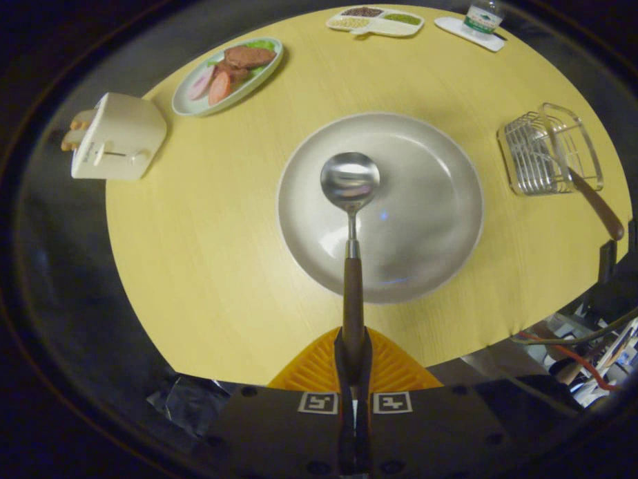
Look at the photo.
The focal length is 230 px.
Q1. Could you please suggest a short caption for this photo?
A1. Gripper holding a spoon over a plate

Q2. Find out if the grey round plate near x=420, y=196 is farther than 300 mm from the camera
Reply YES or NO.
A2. NO.

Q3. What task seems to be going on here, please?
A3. Handling tableware at a table

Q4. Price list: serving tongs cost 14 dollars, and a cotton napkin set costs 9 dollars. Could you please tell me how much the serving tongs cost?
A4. The serving tongs cost 14 dollars.

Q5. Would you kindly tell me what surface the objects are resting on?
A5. They are resting on a light yellow, wood-look table with a rounded edge.

